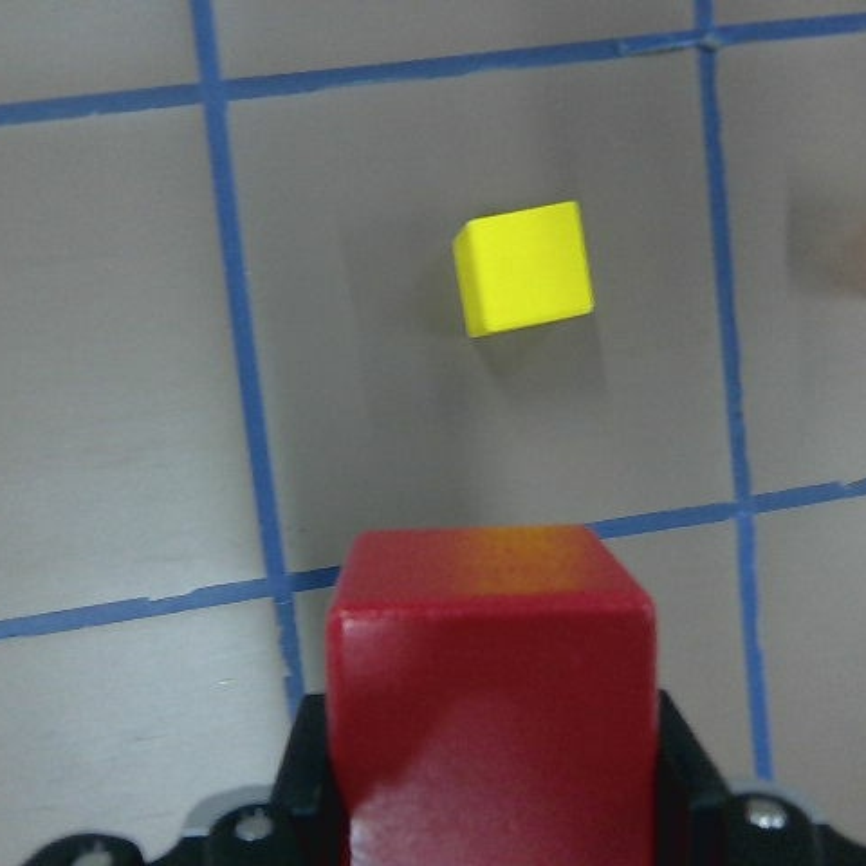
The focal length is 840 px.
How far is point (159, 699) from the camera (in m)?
0.411
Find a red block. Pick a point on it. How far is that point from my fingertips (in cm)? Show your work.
Where the fingertips would meet: at (481, 736), depth ≈ 16.0 cm
Red block: at (493, 650), depth ≈ 13.0 cm
Forward = object depth - fingertip depth = 13.0 - 16.0 = -3.0 cm
Right of the fingertips ≈ 0.0 cm
Down from the fingertips ≈ -2.4 cm
Straight-line distance = sqrt(forward^2 + right^2 + down^2) = sqrt((-3.0)^2 + 0.0^2 + (-2.4)^2) = 3.8 cm
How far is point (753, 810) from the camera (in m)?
0.110
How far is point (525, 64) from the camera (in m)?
0.408
